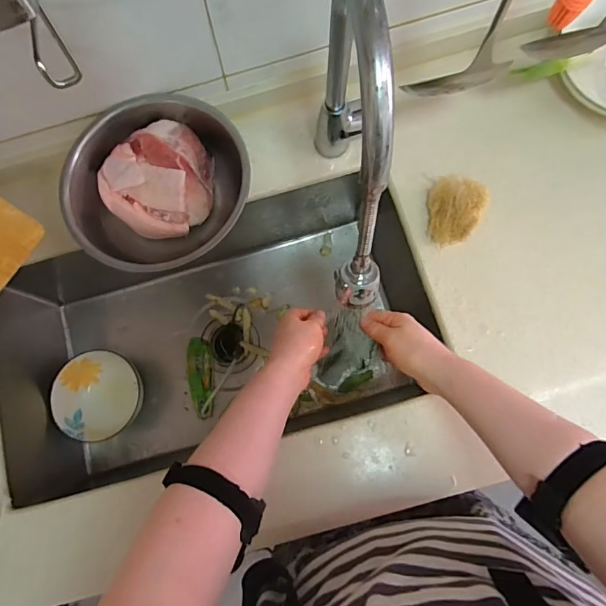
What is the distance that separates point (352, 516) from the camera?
0.564 metres

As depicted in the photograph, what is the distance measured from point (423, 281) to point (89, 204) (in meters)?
0.471

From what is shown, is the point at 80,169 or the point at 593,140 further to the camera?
the point at 593,140

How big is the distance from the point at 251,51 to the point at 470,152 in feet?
1.077

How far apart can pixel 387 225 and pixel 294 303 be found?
0.230 meters

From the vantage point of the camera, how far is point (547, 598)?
14.14 inches

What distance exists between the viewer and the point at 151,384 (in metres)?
0.815

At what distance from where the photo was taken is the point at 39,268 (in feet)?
2.529

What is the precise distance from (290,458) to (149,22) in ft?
1.868

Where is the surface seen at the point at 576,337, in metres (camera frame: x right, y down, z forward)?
(0.351, 0.044, 0.596)

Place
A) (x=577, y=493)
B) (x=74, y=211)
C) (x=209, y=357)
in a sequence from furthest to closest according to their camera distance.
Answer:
(x=209, y=357) → (x=74, y=211) → (x=577, y=493)

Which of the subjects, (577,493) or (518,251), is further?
(518,251)

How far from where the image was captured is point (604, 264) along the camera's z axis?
609 millimetres

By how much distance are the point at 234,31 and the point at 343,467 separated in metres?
0.554

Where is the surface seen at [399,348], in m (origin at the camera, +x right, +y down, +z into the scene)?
(0.103, 0.048, 0.484)

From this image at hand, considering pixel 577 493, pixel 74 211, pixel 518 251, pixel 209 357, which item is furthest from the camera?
pixel 209 357

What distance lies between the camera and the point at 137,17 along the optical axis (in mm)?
501

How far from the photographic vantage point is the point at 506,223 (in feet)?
2.010

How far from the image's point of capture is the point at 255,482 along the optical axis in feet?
1.307

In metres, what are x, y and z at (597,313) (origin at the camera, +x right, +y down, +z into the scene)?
(0.381, 0.012, 0.600)

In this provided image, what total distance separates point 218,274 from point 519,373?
1.758ft

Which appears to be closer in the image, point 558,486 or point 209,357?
point 558,486

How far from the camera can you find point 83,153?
0.556 metres
